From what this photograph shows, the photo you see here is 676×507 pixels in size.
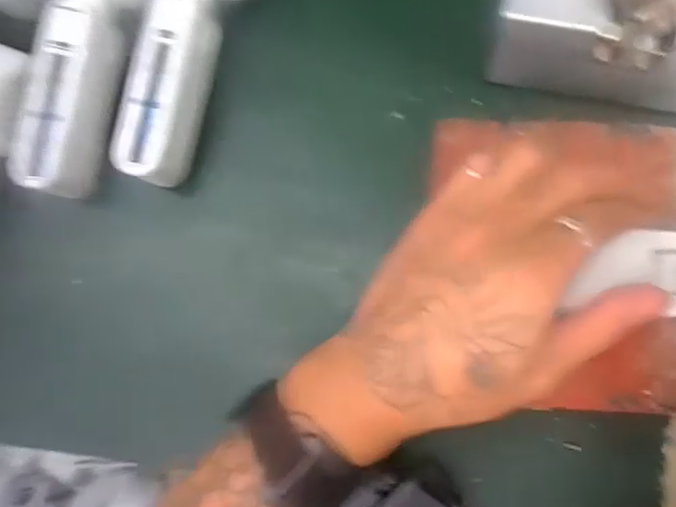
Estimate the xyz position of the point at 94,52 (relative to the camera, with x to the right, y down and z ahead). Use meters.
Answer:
(-0.130, -0.109, 0.345)

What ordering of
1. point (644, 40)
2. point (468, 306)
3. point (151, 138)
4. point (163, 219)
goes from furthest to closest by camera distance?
point (163, 219), point (151, 138), point (644, 40), point (468, 306)

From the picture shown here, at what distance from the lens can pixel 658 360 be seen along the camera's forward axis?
0.28 metres

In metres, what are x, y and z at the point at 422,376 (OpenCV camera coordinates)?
(0.036, 0.051, 0.250)

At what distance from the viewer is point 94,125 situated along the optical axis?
1.152ft

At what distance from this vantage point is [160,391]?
1.278 ft

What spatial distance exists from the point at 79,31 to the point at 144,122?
0.207ft

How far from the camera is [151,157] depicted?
12.89 inches

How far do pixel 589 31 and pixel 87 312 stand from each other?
321 mm

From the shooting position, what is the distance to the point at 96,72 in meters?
0.35

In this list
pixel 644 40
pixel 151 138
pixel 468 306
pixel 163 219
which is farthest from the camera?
pixel 163 219

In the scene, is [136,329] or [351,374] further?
[136,329]

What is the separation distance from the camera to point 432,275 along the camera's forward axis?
0.826 ft

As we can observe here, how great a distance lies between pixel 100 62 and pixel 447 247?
225 mm

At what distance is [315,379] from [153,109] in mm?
170

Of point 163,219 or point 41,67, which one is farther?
point 163,219

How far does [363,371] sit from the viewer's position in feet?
0.85

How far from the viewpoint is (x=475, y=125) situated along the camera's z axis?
12.10 inches

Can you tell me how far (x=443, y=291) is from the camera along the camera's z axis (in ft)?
0.81

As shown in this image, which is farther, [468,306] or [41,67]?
[41,67]

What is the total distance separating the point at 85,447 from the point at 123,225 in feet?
0.46

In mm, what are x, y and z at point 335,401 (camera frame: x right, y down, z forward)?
(0, 62, 259)

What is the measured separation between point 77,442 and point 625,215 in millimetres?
342
